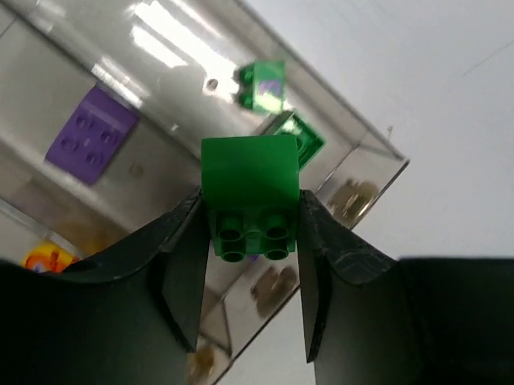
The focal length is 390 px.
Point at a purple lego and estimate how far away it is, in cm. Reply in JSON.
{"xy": [101, 123], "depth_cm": 22.9}
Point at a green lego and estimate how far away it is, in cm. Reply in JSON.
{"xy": [250, 174], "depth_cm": 13.1}
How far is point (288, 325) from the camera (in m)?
0.307
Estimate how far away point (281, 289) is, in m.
0.244
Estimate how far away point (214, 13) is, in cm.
25.1
